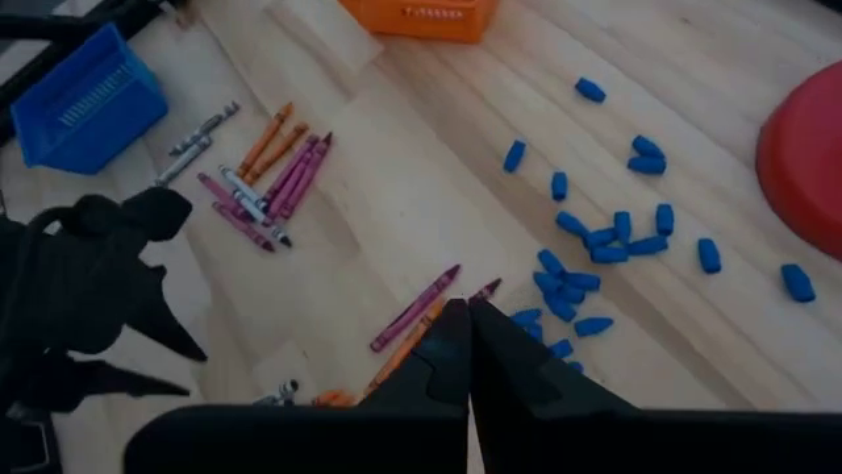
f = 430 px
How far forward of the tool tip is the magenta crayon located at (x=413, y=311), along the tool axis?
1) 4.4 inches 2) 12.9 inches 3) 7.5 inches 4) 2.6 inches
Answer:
3
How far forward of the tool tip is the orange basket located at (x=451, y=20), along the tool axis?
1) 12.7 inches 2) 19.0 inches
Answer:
1
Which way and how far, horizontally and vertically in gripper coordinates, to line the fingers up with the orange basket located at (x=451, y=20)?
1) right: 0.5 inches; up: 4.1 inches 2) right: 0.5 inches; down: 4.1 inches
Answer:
1
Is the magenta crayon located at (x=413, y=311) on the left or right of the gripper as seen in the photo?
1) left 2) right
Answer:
1
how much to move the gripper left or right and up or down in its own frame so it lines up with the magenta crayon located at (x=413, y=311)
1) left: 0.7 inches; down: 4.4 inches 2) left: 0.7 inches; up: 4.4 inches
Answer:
1
